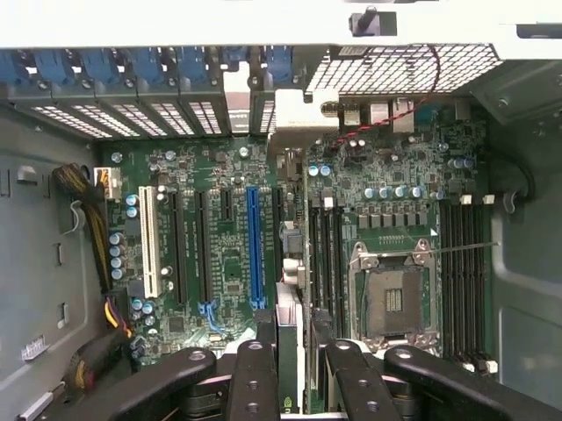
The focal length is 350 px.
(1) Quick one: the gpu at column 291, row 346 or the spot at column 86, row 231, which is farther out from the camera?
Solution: spot at column 86, row 231
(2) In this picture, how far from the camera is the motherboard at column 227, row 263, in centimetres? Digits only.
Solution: 27.9
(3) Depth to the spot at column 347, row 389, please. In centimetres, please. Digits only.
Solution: 8.2
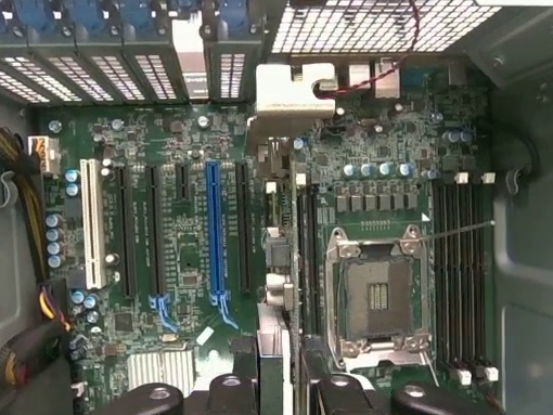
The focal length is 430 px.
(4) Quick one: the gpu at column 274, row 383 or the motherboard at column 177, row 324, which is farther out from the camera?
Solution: motherboard
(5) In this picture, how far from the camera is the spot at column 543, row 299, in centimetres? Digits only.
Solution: 27.6
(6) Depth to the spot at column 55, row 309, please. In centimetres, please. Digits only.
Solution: 24.5
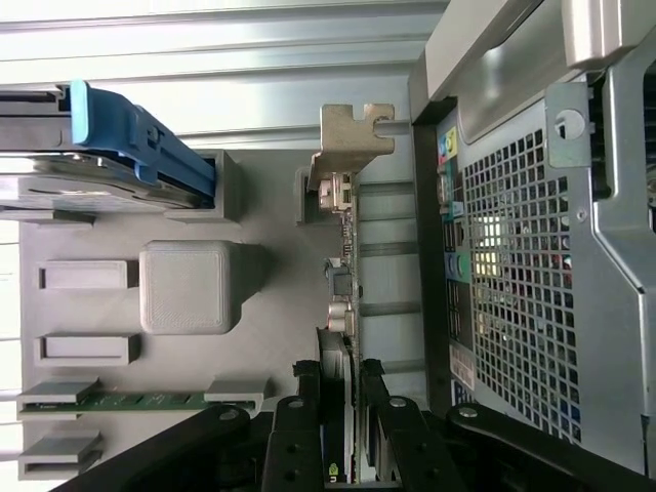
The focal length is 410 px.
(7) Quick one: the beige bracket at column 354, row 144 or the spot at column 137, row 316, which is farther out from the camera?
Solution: spot at column 137, row 316
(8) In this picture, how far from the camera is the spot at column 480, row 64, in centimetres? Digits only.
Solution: 20.3
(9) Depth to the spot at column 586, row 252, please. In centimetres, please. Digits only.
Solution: 11.8
